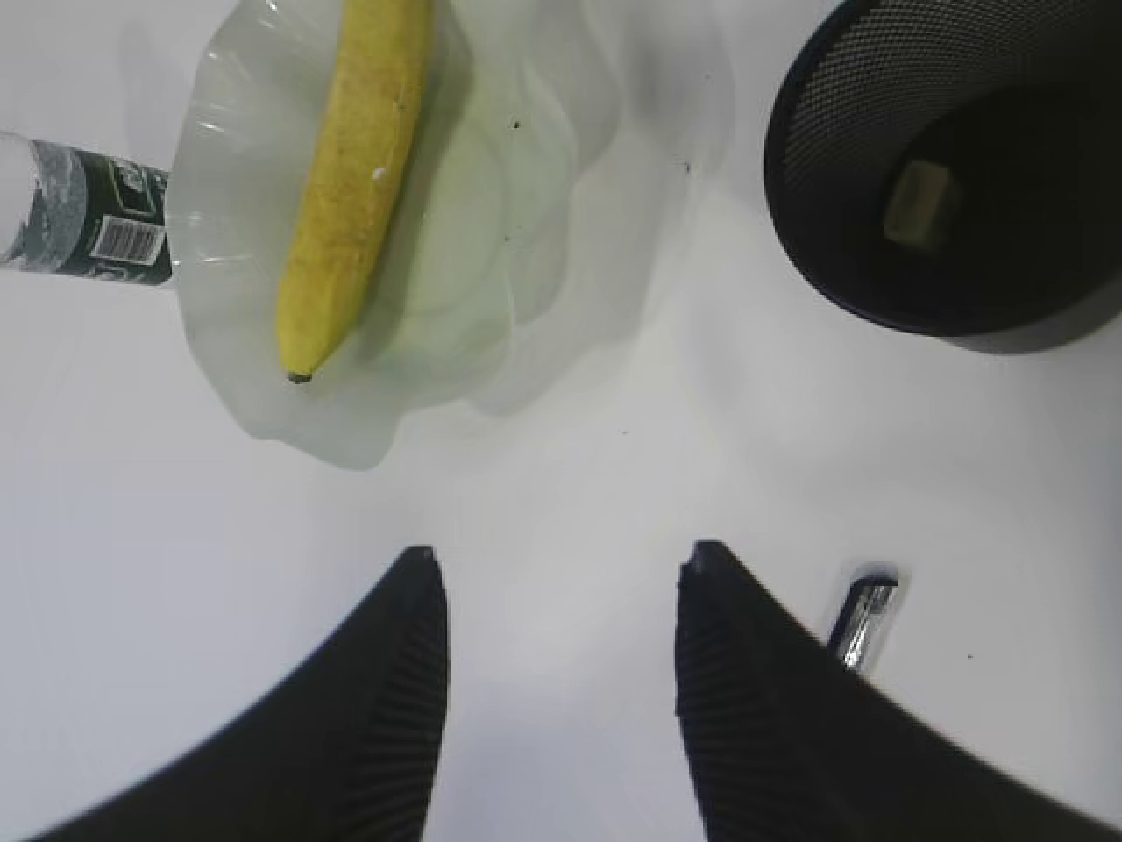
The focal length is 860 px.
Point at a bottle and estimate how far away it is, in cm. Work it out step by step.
Pixel: (79, 228)
Opposite edges: (77, 276), (91, 152)
Apparent size = sqrt((91 - 77)^2 + (276 - 152)^2) = 125 px
Actual size ≈ 5.8 cm
Depth = focal length * actual size / apparent size = 860 * 5.8 / 125 = 39.9 cm
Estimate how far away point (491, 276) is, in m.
0.369
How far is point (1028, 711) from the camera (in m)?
0.257
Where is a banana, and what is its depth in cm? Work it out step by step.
Pixel: (351, 176)
Opposite edges: (308, 179), (397, 199)
Apparent size = sqrt((397 - 308)^2 + (199 - 179)^2) = 91 px
Actual size ≈ 3.8 cm
Depth = focal length * actual size / apparent size = 860 * 3.8 / 91 = 35.9 cm
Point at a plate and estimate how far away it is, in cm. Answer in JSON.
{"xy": [509, 264], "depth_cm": 36.4}
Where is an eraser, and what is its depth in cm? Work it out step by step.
Pixel: (917, 197)
Opposite edges: (907, 246), (936, 164)
Apparent size = sqrt((936 - 907)^2 + (246 - 164)^2) = 87 px
Actual size ≈ 2.4 cm
Depth = focal length * actual size / apparent size = 860 * 2.4 / 87 = 23.7 cm
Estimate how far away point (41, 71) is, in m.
0.590
